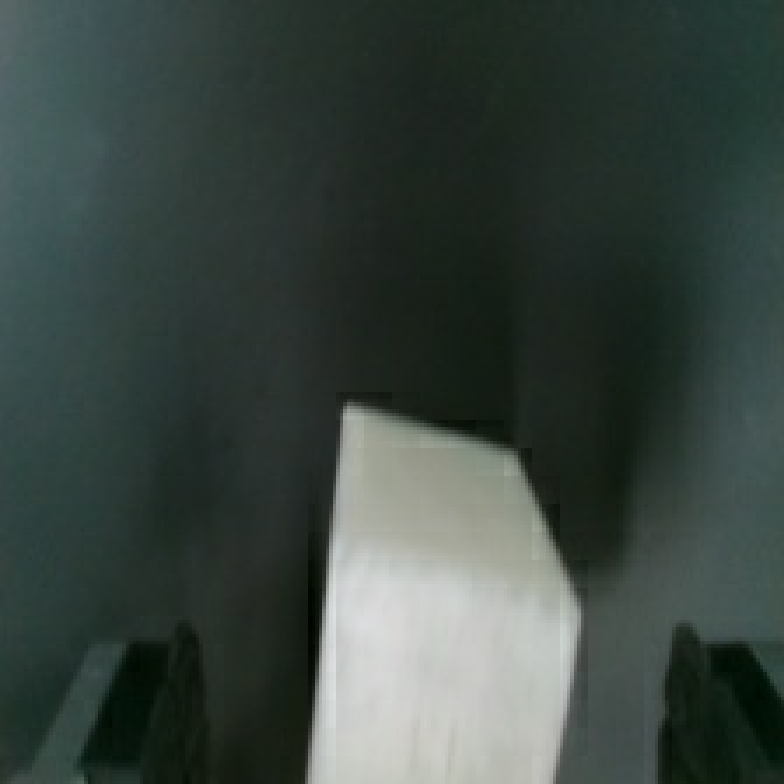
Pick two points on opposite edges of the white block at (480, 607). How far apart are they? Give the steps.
Physical span ≈ 3.0 cm
Opposite edges: (327, 593), (578, 616)
Apparent span = √((578 − 327)² + (616 − 593)²) = 252 px
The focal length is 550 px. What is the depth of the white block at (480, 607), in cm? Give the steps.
Distance = focal length × physical span ÷ apparent span = 550 × 3.0 ÷ 252 = 6.5 cm
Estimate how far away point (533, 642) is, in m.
0.066
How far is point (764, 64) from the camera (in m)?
0.088
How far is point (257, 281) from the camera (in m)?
0.088
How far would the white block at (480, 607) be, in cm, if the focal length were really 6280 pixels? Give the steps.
Distance = focal length × physical span ÷ apparent span = 6280 × 3.0 ÷ 252 = 74.8 cm
